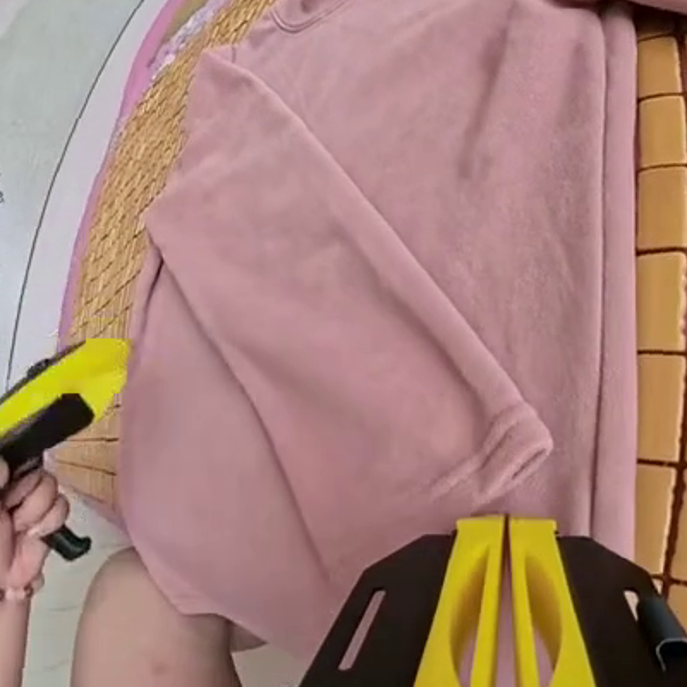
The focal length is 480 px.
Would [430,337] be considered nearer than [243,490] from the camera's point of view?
Yes

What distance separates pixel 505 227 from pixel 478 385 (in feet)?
0.230

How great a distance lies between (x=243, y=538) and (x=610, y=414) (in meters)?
0.251

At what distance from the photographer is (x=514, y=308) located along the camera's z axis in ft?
0.610

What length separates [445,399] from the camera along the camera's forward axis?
19.8 centimetres

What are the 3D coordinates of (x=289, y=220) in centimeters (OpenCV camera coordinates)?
(-3.6, -7.9, 32.1)

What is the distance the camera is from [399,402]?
213 mm

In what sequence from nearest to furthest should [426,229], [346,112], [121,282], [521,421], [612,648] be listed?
1. [612,648]
2. [521,421]
3. [426,229]
4. [346,112]
5. [121,282]

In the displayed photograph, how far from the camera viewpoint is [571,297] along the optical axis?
167 mm

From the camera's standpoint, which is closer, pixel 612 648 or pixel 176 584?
pixel 612 648

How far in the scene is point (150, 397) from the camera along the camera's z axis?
0.438 metres

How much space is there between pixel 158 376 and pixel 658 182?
394 mm

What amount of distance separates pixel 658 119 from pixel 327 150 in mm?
201

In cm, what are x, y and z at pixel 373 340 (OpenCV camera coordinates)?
(1.4, -0.1, 23.6)

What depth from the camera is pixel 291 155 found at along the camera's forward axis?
1.124 ft

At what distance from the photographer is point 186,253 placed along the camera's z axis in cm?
41.6

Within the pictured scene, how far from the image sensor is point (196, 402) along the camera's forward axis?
372mm

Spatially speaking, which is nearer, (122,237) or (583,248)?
(583,248)

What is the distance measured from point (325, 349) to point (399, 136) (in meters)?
0.127

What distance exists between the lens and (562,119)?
0.637ft

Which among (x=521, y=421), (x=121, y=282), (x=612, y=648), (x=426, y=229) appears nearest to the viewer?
(x=612, y=648)

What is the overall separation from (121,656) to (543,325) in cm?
47.7

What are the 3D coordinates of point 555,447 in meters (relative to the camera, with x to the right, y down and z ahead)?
(0.074, 0.034, 0.156)
